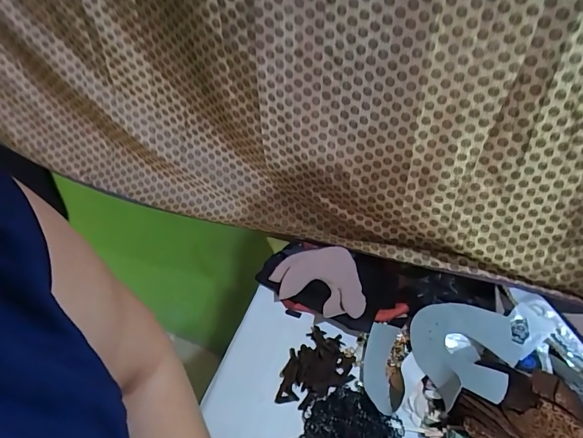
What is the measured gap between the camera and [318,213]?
2.984 feet

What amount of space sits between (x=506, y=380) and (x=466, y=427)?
0.097 metres

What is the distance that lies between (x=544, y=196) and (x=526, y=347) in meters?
0.267

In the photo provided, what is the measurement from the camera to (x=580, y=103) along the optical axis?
0.559 m

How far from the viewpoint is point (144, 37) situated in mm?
800

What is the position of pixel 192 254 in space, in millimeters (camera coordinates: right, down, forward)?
(-331, 118, 1288)

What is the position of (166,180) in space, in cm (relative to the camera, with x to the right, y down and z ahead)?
(-32.5, -10.0, 100.0)

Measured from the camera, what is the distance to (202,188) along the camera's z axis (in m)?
0.973

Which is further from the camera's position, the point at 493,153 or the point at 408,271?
the point at 408,271

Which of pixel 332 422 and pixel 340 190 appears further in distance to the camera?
pixel 340 190

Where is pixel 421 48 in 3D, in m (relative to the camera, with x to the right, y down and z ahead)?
(0.196, -0.257, 0.580)

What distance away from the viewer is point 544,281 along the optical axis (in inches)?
28.93

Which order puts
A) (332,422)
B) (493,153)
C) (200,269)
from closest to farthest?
(332,422)
(493,153)
(200,269)

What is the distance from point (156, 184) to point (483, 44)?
0.791m

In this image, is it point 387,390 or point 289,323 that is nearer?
point 387,390

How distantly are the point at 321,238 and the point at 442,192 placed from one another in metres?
0.286

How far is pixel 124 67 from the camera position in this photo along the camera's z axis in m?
0.861

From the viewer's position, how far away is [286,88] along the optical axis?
0.704 meters

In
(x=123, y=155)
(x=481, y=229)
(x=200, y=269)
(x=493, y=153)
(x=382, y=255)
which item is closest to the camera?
(x=493, y=153)

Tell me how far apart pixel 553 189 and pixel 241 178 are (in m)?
0.635

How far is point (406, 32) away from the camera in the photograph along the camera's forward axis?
573 mm

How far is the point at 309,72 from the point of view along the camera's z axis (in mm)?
676

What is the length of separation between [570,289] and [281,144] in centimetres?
62.5
